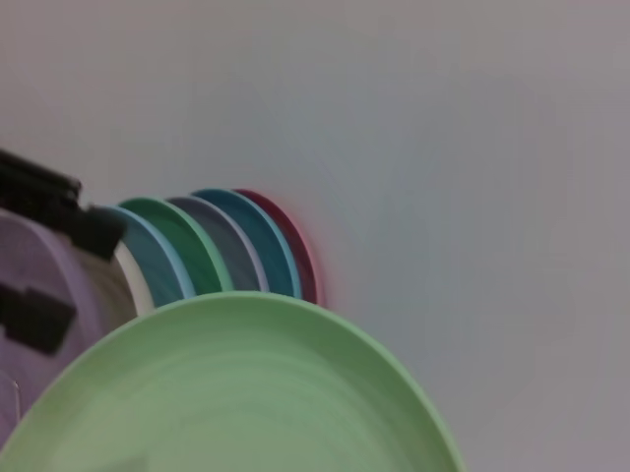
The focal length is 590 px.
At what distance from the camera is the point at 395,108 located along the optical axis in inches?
16.51

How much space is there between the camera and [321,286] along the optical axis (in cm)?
49.7

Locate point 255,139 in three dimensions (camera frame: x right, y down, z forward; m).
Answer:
(-0.056, -0.083, 0.505)

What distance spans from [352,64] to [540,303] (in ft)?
0.686

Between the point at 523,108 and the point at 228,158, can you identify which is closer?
the point at 523,108

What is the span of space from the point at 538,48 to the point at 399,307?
206 mm

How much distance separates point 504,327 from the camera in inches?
16.02

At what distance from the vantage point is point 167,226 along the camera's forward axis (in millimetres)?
432

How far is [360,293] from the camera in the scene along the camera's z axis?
47.6cm

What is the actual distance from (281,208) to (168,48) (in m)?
0.178

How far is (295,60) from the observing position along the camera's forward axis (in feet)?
1.494

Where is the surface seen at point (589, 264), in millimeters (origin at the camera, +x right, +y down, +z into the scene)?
(166, 17, 374)

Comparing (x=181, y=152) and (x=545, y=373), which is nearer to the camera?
(x=545, y=373)

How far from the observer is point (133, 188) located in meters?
0.621

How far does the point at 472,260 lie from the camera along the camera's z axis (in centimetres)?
41.6

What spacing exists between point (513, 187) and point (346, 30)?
16.1cm

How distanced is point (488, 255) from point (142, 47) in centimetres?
36.9

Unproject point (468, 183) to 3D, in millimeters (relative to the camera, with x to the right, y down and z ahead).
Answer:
(99, -37, 406)

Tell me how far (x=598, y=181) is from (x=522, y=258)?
0.222 ft

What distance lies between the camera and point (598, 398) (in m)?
0.378

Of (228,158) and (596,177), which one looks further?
(228,158)
